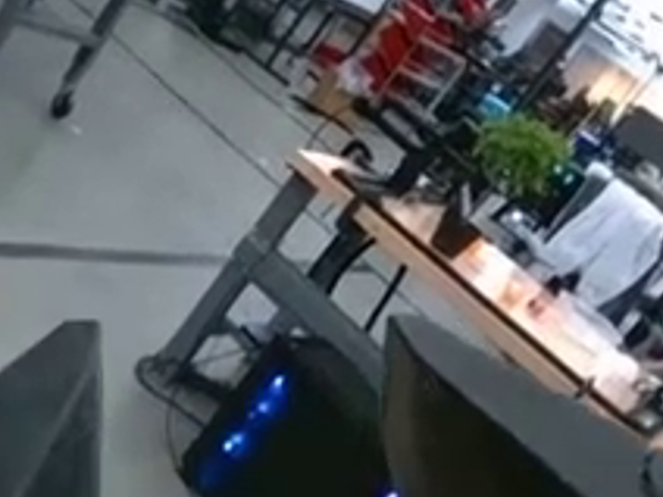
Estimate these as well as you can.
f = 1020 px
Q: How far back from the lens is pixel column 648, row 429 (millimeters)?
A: 2513 mm or so.
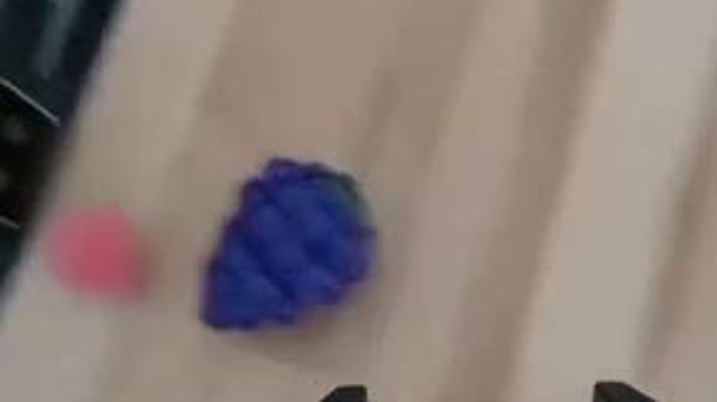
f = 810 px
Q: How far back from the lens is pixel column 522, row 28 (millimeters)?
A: 298 mm or so.
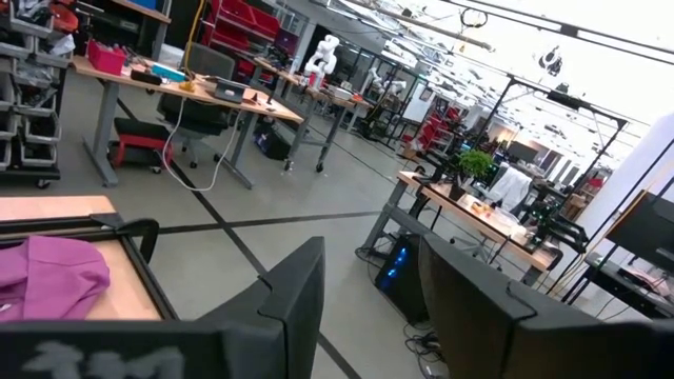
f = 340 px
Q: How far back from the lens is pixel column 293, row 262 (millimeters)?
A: 83 mm or so.
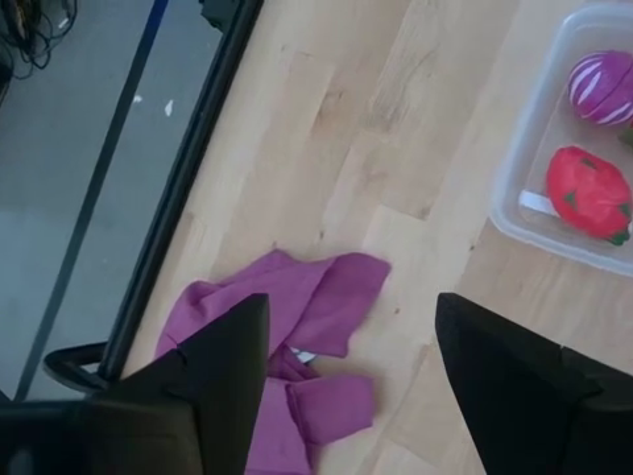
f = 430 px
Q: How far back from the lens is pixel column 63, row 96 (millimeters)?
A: 1843 mm or so.
